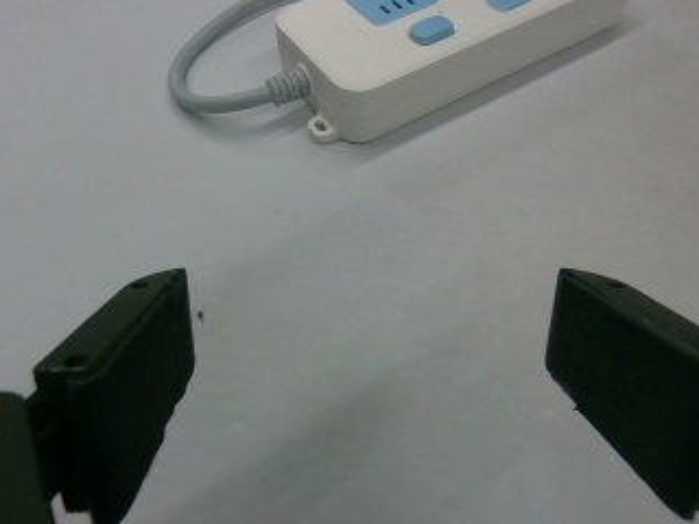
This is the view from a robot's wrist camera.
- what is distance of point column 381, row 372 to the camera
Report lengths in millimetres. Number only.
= 149
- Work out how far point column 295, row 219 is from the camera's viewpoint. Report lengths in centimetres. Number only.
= 18.2
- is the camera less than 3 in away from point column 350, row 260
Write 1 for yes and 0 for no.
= 0
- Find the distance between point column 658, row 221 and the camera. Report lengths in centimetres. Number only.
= 17.8
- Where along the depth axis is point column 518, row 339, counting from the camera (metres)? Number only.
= 0.154
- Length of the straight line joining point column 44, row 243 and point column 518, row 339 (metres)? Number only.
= 0.178
